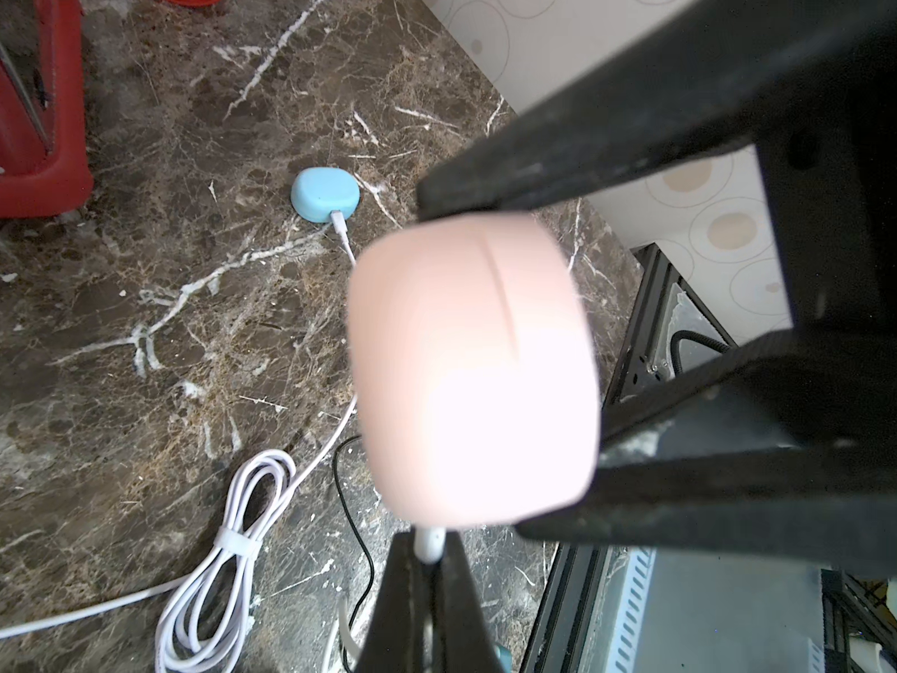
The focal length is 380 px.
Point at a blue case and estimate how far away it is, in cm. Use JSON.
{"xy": [324, 195], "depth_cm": 32.3}
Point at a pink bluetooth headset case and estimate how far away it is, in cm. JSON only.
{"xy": [472, 373], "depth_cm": 4.0}
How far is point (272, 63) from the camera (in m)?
0.366
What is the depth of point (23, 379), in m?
0.224
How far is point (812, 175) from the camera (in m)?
0.075
